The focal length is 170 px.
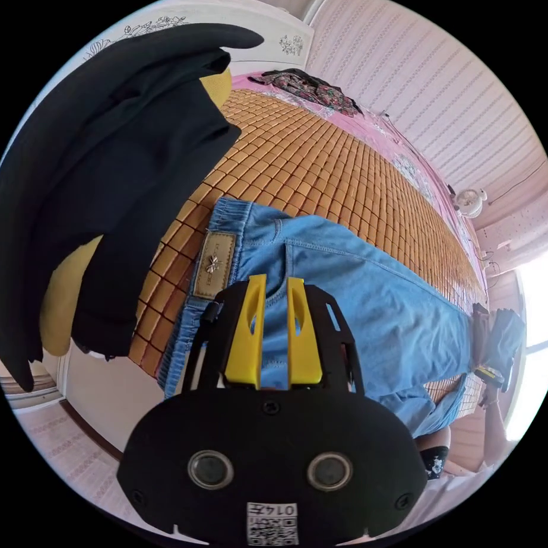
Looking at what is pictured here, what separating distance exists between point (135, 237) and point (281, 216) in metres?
0.214

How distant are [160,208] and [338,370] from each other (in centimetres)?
19.4

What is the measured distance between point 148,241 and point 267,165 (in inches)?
11.80

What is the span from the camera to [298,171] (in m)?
0.343

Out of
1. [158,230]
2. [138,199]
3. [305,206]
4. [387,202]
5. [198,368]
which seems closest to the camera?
[198,368]

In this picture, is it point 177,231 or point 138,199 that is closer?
point 138,199

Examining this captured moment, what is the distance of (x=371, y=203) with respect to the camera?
381mm

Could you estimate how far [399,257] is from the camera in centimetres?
35.5

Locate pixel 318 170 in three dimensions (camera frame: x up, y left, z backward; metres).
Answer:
(0.259, -0.111, -0.364)

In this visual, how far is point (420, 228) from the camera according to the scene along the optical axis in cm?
44.9

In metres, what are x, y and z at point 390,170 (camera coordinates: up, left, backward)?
(0.436, -0.489, -0.517)

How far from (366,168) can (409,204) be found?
0.226m

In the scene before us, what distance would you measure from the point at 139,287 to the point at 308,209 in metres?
0.305

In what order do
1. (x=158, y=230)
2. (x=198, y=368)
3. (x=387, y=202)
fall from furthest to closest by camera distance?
(x=387, y=202), (x=158, y=230), (x=198, y=368)

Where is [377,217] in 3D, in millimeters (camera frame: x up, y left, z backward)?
(149, -270, -374)

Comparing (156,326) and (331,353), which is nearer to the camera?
(331,353)

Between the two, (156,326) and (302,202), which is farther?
(302,202)

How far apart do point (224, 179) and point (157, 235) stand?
0.199 meters

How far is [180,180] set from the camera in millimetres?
146

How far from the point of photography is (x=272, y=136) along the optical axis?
373mm

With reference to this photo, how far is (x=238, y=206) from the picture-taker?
24.9cm

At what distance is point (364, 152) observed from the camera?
49.1 centimetres

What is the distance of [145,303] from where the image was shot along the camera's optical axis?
0.646ft
